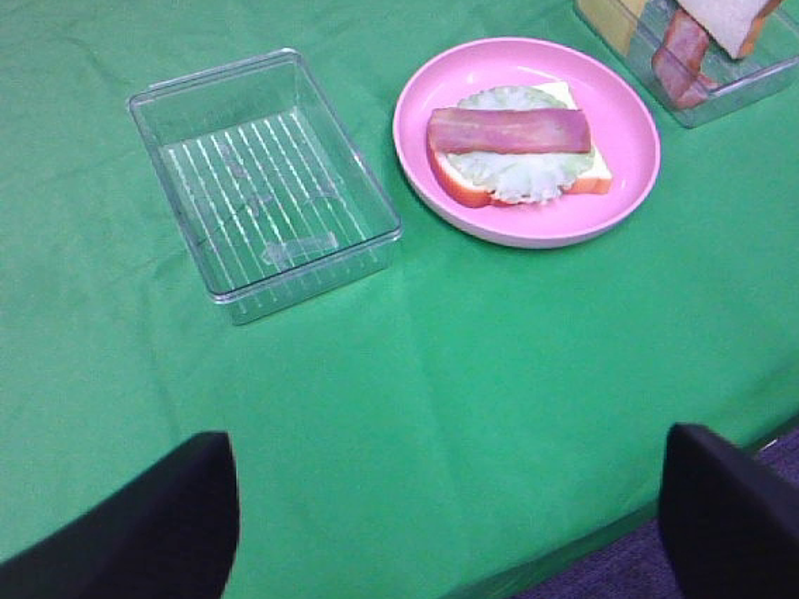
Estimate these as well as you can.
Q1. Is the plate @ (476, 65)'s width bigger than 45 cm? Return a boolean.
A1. False

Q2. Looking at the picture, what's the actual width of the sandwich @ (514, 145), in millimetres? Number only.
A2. 127

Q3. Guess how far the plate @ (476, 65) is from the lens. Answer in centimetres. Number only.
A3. 59.3

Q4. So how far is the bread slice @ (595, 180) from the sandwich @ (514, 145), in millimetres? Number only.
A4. 69

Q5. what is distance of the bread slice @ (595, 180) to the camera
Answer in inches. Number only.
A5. 21.3

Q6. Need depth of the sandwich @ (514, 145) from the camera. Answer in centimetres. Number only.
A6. 53.6

